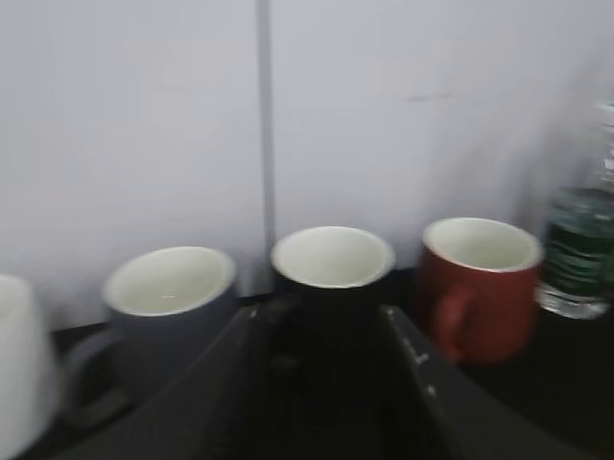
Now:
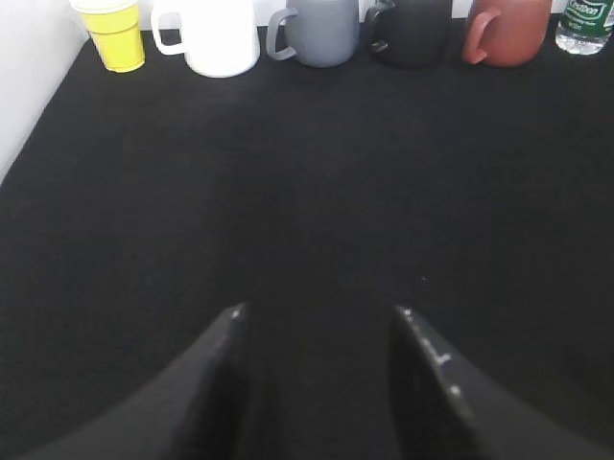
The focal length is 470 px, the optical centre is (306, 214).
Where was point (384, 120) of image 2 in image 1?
out of view
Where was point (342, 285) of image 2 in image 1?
out of view
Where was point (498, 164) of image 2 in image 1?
out of view
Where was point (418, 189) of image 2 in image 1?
out of view
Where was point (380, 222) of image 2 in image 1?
out of view
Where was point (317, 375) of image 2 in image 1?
out of view
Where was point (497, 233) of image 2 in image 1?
out of view
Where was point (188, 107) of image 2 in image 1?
out of view
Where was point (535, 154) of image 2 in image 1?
out of view
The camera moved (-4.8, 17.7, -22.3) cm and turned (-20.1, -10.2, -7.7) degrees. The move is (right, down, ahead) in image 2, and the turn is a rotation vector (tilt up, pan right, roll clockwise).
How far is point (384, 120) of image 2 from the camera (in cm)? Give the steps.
Match in image 1: out of view, so can't triangulate
Estimated depth ≈ 47.6 cm
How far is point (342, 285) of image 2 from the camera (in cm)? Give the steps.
Match in image 1: out of view, so can't triangulate
Estimated depth ≈ 34.1 cm
